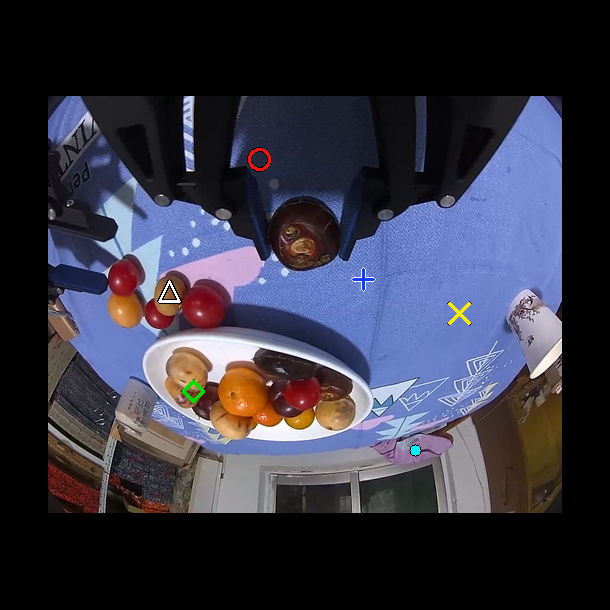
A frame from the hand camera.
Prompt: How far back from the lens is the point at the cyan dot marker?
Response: roughly 705 mm

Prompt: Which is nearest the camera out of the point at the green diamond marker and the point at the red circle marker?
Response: the point at the red circle marker

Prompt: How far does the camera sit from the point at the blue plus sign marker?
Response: roughly 141 mm

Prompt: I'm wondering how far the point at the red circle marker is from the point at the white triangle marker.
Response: roughly 104 mm

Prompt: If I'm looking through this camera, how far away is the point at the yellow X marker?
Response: roughly 161 mm

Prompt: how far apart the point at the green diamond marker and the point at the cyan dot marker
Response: roughly 1006 mm

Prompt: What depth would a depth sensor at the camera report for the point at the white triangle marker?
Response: roughly 126 mm

